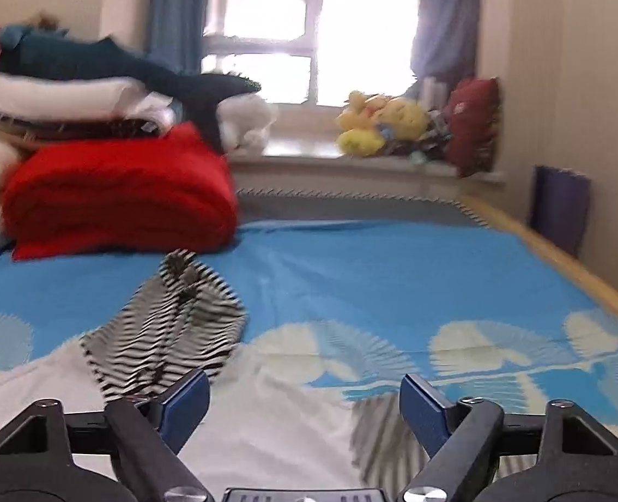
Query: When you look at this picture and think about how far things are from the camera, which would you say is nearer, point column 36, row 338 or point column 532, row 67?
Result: point column 36, row 338
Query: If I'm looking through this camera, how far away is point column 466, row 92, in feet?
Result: 4.7
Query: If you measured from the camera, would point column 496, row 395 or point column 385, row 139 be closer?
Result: point column 496, row 395
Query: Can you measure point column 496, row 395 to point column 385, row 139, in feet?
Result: 3.6
